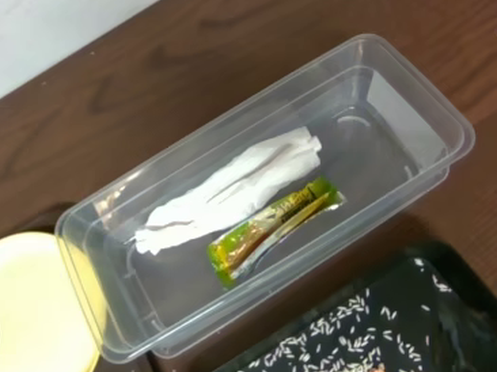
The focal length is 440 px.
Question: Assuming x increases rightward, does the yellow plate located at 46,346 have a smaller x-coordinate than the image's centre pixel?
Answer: Yes

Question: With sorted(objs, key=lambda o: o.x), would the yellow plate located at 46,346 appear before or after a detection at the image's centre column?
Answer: Before

